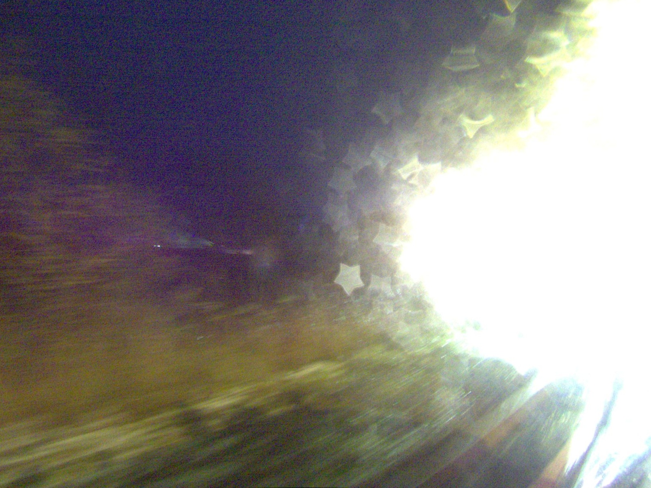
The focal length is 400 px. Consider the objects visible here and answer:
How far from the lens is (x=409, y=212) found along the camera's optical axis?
25.7m

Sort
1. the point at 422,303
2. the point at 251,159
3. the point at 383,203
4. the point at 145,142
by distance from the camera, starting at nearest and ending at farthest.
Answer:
the point at 422,303 → the point at 145,142 → the point at 383,203 → the point at 251,159

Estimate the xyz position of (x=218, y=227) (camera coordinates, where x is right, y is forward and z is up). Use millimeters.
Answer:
(-8224, 30644, 1195)

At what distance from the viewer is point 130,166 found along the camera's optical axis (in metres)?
9.51

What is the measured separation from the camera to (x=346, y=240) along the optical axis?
28.6 m

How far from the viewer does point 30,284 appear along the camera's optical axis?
15.0 ft

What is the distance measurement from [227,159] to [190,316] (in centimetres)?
2501

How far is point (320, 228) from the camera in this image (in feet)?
134

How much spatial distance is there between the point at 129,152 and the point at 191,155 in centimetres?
4025

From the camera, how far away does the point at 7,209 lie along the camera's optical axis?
5195mm

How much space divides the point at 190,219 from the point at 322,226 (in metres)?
15.9

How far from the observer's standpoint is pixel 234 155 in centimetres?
4925

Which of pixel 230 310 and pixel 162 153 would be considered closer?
pixel 162 153

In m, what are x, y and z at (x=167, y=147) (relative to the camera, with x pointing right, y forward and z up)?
(-4.49, 11.24, 2.65)

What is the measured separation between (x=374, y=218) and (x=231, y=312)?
12384 millimetres

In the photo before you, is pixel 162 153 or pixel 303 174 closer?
pixel 162 153

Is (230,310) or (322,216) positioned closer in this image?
(230,310)

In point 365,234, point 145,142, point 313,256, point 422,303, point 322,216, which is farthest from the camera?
point 322,216

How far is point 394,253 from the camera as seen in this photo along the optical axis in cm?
2526

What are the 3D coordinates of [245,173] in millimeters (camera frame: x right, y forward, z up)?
(-10004, 49654, 8510)

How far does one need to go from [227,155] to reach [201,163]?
4.14m

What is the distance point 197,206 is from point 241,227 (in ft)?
82.8

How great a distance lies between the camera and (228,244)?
30.7m
